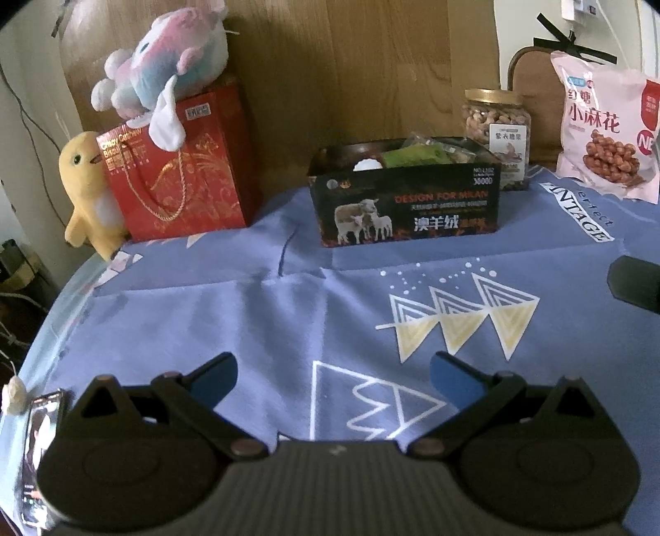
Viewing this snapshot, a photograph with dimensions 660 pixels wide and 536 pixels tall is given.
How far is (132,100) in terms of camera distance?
0.273 meters

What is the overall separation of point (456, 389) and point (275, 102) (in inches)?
17.96

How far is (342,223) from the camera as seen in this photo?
0.316 m

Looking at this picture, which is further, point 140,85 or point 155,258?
point 155,258

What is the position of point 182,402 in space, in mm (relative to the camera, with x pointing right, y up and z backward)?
(-43, -33, -73)

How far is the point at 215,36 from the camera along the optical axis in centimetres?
26.6

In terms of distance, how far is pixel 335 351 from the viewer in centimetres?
22.7

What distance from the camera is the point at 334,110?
419 mm

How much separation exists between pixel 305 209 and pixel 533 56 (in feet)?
1.509

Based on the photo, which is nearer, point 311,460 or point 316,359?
point 311,460

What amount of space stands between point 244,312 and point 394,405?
0.157 meters

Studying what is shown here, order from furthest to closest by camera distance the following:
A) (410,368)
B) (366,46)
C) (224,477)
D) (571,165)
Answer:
(571,165) → (366,46) → (410,368) → (224,477)

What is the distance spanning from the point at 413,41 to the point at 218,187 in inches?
13.92

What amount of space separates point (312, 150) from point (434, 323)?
35.5 centimetres

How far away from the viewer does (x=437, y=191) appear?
287 mm

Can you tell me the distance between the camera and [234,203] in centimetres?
38.2

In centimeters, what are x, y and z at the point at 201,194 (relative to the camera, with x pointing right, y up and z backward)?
(-18.3, 11.8, -37.2)

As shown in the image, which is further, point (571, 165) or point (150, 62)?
point (571, 165)

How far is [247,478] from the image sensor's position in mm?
47

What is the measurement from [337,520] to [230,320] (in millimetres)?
247

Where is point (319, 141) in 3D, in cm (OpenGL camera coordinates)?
(-2.8, 22.5, -45.1)

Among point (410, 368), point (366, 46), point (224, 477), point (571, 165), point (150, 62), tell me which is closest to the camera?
point (224, 477)

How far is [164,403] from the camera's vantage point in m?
0.073
